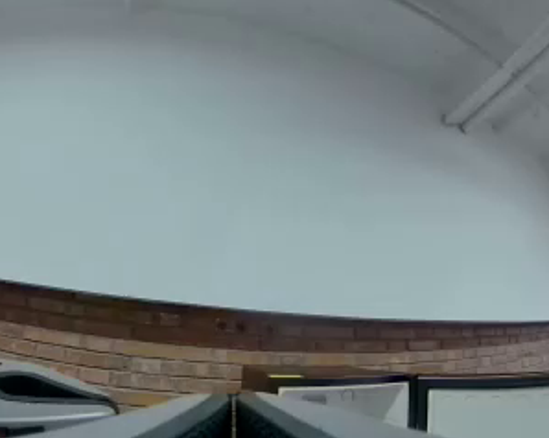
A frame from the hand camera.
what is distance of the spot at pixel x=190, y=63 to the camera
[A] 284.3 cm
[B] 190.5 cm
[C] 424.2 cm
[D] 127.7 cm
[D]
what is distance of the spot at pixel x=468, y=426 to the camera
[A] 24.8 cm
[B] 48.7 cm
[B]
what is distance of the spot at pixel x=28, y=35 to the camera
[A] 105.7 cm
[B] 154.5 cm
[A]
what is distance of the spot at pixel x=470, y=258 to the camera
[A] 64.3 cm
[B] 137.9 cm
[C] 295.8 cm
[B]
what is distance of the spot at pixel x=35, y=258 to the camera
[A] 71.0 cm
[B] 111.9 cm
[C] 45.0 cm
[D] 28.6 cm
[A]
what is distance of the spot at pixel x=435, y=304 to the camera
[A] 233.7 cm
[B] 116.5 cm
[B]
